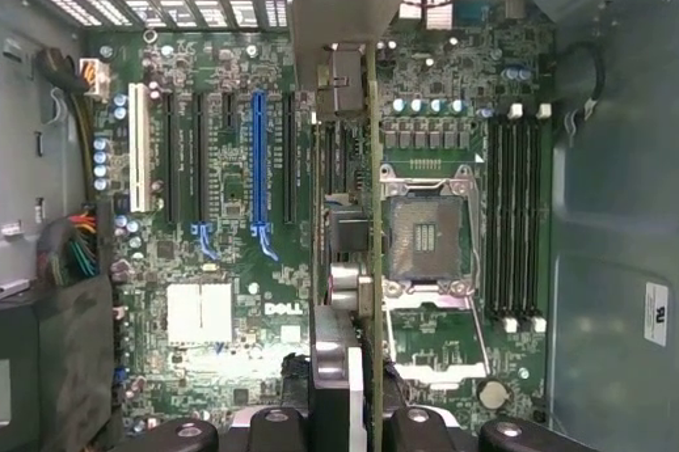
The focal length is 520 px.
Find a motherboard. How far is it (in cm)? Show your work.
Pixel: (210, 315)
Opposite edges: (116, 221), (548, 216)
Apparent size = √((548 - 116)² + (221 - 216)²) = 432 px
Physical size ≈ 30.2 cm
Distance = focal length · physical size / apparent size = 520 · 30.2 / 432 = 36.4 cm
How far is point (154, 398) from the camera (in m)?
0.366
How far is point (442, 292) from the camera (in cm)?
36.0
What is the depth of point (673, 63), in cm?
23.7
